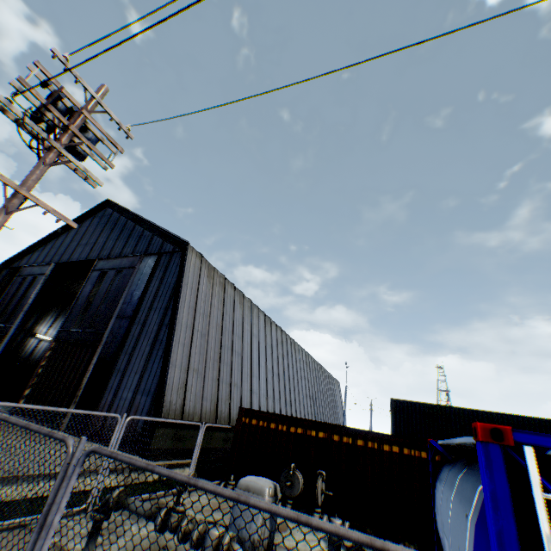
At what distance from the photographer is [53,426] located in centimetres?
1405

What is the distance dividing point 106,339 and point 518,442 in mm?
18382

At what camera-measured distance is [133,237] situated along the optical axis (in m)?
20.4

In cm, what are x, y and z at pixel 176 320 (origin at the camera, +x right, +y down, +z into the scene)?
(-508, 233, 1420)

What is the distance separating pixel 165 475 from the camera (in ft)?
8.51

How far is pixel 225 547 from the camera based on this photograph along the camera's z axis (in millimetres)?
3648

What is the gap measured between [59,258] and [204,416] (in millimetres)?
18965

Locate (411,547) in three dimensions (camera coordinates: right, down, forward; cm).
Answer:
(414, 825, 837)

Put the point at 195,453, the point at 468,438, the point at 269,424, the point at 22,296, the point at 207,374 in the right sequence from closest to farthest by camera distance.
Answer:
the point at 468,438
the point at 195,453
the point at 269,424
the point at 207,374
the point at 22,296

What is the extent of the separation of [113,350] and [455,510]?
16326mm

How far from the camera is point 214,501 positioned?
368 inches

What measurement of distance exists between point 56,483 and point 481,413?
26.5m

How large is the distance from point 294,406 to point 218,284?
52.8ft

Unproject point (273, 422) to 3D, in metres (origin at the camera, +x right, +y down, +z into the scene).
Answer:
(-0.09, 6.23, 11.70)

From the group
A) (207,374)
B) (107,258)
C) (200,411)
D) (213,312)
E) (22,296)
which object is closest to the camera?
(200,411)

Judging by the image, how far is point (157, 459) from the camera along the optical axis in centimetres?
1128

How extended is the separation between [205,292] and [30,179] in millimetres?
12071

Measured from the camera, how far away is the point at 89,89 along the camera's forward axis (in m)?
7.06

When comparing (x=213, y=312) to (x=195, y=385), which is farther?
(x=213, y=312)

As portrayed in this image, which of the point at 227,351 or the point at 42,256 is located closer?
the point at 227,351

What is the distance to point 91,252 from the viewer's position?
71.1 feet

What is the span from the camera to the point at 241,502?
2256mm

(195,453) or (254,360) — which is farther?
(254,360)
